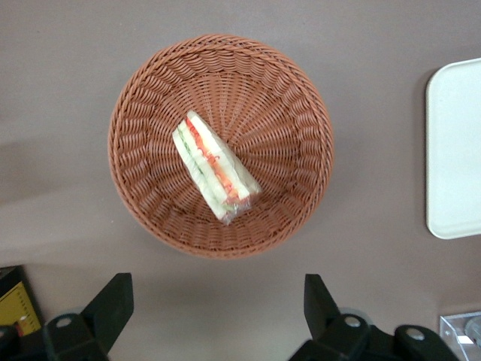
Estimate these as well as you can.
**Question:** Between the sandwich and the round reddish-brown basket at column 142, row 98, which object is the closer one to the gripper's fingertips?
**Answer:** The sandwich

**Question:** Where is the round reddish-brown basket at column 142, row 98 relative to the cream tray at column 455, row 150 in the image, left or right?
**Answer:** Left

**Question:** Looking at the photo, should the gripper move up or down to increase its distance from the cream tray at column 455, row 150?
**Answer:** Down

